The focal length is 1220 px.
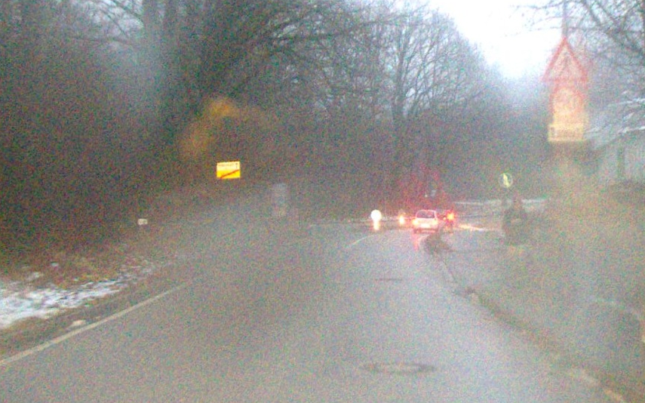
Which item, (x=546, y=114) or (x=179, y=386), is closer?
(x=179, y=386)

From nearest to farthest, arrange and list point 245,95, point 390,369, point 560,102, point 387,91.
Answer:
point 390,369 → point 560,102 → point 387,91 → point 245,95

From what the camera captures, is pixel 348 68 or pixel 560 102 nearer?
pixel 560 102

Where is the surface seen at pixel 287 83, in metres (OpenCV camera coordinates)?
(-1.07, -3.41, 37.06)

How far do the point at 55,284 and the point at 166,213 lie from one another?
16.7 meters

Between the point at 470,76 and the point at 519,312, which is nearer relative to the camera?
the point at 519,312

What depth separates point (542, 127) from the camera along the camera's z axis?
1999cm

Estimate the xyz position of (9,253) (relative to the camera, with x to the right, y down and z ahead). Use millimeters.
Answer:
(-6312, 994, 25068)

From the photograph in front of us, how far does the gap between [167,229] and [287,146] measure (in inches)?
263

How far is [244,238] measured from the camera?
45.0 metres

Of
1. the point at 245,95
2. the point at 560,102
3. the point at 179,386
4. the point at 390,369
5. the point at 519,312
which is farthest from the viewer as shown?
the point at 245,95

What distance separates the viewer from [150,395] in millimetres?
10204

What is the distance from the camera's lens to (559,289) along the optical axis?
2208 centimetres

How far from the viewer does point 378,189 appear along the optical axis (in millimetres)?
78843

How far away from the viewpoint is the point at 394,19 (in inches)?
1729

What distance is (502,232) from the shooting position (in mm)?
20072

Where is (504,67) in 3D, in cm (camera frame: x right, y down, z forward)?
(302, -212, 2008)

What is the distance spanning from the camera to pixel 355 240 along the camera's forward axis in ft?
259

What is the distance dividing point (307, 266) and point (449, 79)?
25254 mm

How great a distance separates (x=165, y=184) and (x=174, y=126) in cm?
204

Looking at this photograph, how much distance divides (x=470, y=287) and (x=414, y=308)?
3.66ft

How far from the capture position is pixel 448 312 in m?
18.5

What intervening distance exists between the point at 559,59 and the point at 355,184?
59.2 m
